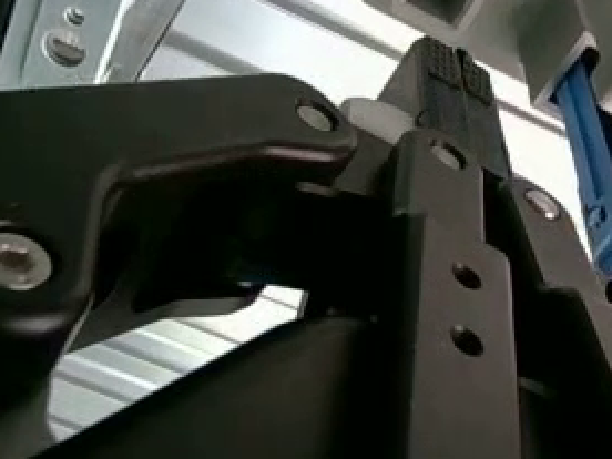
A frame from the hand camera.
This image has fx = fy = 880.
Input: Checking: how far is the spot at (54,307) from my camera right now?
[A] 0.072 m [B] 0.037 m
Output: A
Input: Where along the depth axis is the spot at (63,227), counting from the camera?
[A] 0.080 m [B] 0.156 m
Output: A
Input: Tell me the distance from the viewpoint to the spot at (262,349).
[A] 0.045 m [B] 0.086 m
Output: B
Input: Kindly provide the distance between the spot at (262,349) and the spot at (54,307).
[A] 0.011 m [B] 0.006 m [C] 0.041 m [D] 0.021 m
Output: D
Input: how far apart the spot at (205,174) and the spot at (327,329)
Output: 0.023 m
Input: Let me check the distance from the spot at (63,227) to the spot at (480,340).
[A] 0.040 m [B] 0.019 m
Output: A
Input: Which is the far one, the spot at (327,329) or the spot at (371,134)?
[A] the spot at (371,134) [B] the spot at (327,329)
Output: A
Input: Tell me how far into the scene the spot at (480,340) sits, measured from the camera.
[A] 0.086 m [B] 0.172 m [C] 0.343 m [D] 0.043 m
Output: A
